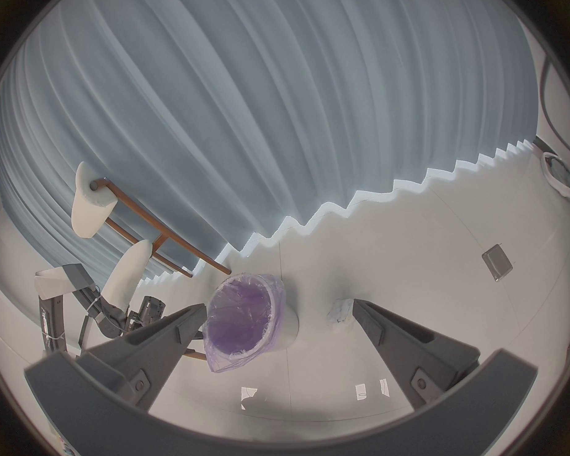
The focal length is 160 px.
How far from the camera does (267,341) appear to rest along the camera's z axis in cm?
30.2

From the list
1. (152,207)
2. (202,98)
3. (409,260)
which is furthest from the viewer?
(152,207)

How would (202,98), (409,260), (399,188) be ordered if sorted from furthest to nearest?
(399,188) > (409,260) > (202,98)

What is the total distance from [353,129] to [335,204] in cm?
38.3

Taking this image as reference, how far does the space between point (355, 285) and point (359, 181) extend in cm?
42.9

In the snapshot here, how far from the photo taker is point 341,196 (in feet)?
2.266

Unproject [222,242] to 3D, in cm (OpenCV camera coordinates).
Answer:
(-35.6, 8.4, 87.3)

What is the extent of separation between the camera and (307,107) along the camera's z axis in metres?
0.415

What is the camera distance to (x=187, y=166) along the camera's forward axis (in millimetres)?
538

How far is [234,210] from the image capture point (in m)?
0.741

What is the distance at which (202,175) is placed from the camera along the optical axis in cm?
58.8

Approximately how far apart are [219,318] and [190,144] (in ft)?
1.816

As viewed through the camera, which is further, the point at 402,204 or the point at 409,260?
the point at 402,204

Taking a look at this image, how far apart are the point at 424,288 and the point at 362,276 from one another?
0.221 m

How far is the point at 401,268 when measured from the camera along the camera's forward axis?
0.482 metres

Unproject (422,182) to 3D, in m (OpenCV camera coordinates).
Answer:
(0.719, -0.238, 0.658)

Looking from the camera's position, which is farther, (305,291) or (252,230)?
(252,230)

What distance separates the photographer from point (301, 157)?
0.548m

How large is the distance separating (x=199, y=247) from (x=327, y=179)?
73.6 centimetres

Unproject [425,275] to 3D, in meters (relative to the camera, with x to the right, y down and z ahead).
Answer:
(0.484, 0.162, 0.428)

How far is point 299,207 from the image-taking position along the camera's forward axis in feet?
2.265

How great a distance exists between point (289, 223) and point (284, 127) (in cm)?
47.1
